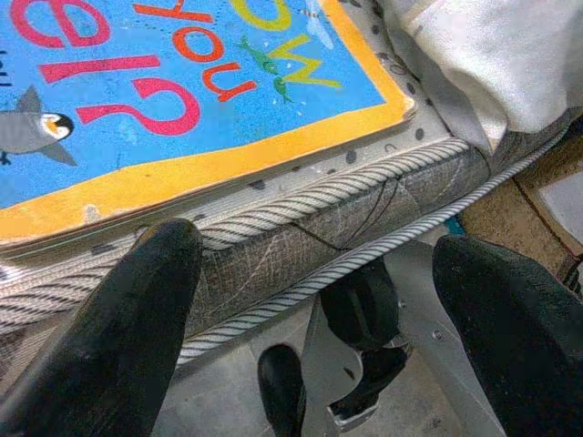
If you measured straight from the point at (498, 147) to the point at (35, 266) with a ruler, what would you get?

It comes to 9.1 inches.

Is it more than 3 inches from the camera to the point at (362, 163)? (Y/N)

Y.

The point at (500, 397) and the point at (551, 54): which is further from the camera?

My answer is the point at (551, 54).

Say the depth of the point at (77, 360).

Around 2.1 inches.

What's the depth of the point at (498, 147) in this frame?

Its depth is about 8.7 inches.

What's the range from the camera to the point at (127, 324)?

Estimated at 2.4 inches.

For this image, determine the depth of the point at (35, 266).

Depth: 3.8 inches.

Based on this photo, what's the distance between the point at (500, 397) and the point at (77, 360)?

The distance is about 3.0 inches.

